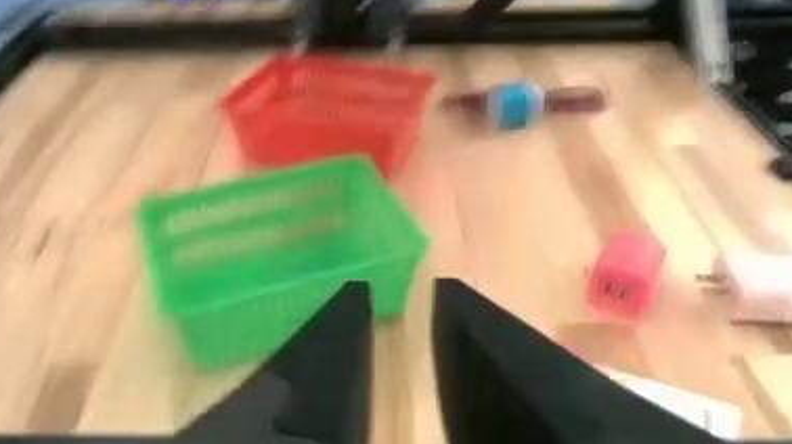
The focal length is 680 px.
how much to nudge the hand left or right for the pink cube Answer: 15.2 centimeters right
